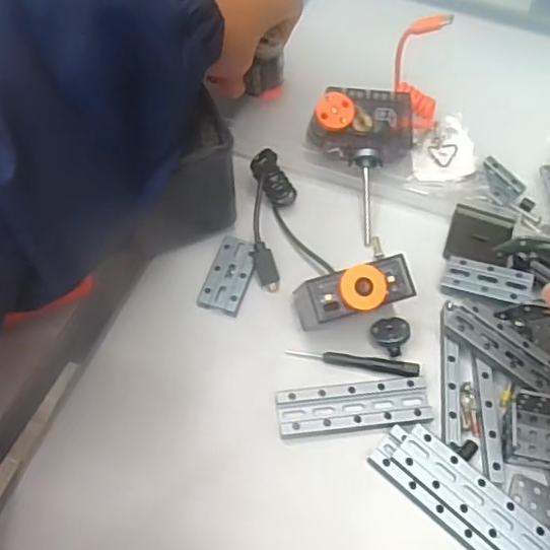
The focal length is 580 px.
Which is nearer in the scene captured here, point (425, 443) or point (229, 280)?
point (425, 443)

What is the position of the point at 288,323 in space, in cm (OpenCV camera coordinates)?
(0.8, 2.8, 33.6)

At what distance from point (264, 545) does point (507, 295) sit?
7.38 inches

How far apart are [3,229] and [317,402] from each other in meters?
0.18

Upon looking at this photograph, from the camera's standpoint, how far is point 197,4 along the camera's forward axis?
0.26 metres

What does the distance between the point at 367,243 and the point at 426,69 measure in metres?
0.18

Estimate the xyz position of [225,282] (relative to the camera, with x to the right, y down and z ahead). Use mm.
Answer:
(-29, 4, 341)

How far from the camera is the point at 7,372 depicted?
317mm

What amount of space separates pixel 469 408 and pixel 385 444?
5.1 cm

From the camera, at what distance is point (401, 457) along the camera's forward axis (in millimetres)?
288

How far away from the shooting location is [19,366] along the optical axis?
0.32 m

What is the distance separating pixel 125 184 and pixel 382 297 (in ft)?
0.45

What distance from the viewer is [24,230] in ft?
0.71

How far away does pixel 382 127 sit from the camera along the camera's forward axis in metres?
0.37

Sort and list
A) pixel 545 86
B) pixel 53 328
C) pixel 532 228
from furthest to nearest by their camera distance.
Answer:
pixel 545 86
pixel 532 228
pixel 53 328

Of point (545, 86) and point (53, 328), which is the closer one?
point (53, 328)

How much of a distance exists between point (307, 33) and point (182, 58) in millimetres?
255

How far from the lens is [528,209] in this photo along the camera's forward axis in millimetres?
370

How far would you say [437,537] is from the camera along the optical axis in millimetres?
283

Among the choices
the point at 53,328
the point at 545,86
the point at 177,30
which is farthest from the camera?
the point at 545,86

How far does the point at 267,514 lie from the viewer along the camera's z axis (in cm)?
28.0

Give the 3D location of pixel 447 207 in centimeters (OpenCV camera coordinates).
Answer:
(11.0, -4.3, 37.4)

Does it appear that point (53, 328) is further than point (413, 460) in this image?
Yes
